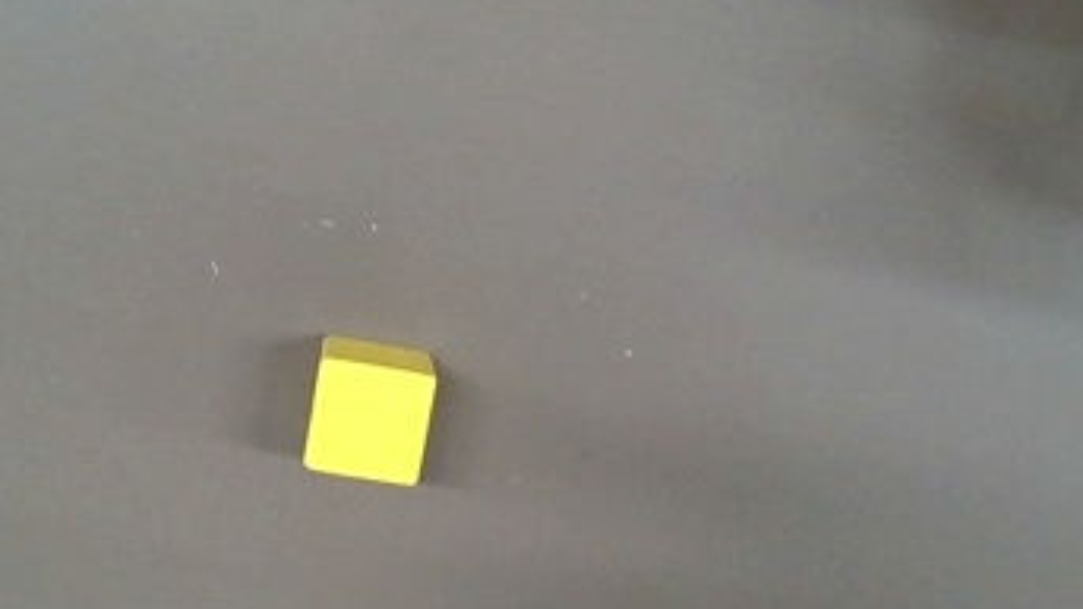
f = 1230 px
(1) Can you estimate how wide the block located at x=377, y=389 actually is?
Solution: 4.9 cm.
